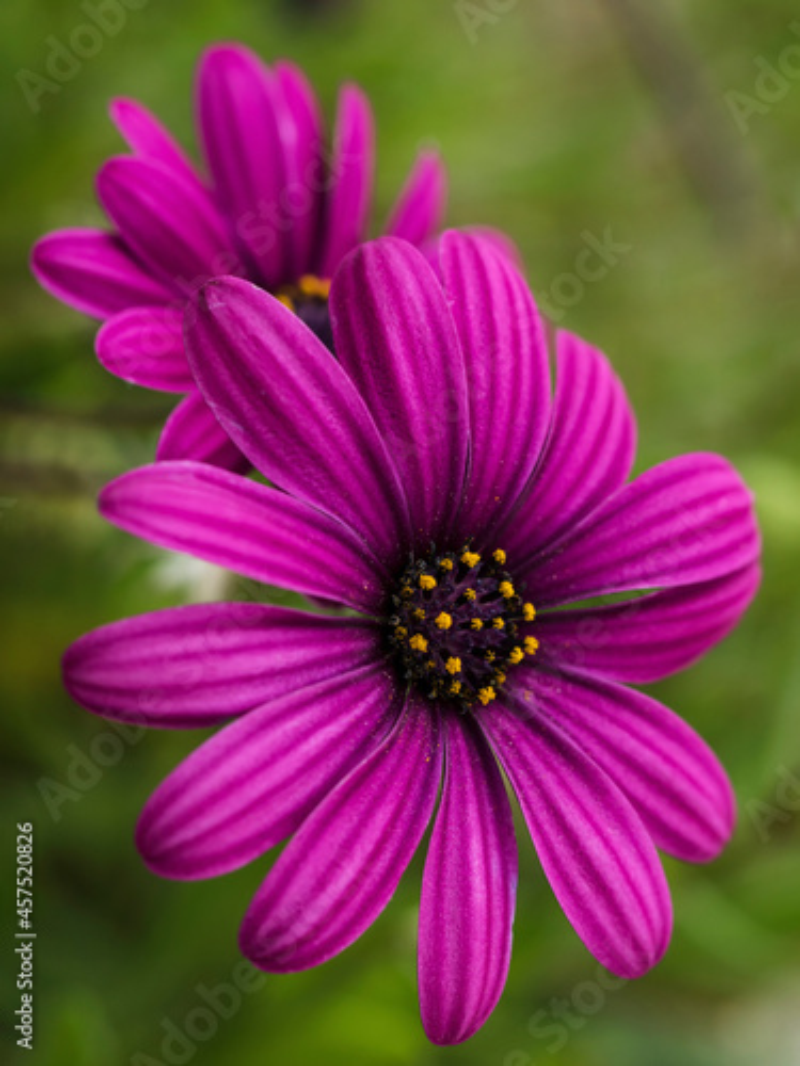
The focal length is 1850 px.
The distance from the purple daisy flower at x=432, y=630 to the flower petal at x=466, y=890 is 2.1 centimeters.
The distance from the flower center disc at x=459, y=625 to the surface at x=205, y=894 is 7.6 centimeters.
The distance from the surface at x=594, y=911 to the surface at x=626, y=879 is 0.3 centimeters.
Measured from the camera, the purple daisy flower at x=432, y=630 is 14.4 centimeters away.
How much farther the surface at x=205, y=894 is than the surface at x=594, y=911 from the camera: 7.3 centimeters.
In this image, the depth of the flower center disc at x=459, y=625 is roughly 14.6 centimeters.
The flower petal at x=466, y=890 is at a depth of 13.3 centimeters.
